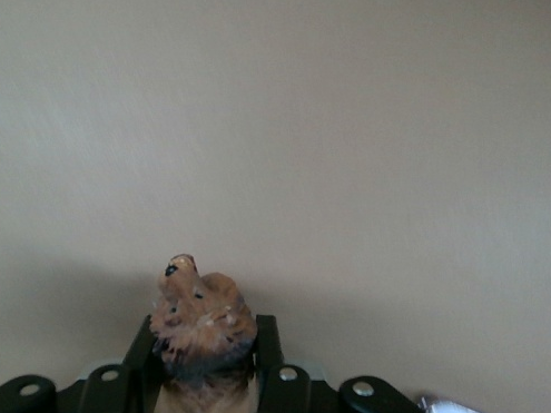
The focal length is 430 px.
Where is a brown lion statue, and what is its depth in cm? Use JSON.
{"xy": [196, 321], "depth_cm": 12.3}
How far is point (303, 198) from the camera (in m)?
0.216
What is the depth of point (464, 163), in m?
0.230
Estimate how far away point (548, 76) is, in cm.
24.2
